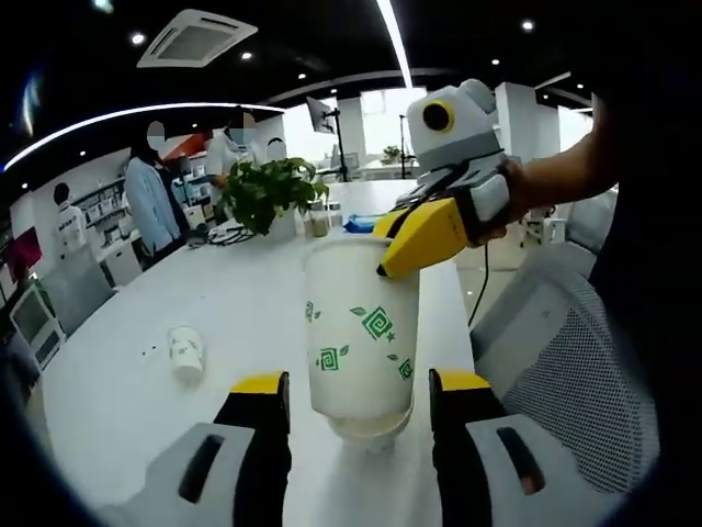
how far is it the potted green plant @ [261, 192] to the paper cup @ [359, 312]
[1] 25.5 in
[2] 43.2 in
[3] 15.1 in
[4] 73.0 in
[1] 25.5 in
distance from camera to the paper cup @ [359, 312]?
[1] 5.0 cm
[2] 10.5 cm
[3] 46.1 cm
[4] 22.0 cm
[2] 10.5 cm
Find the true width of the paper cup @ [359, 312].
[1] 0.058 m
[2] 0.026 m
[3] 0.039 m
[1] 0.058 m
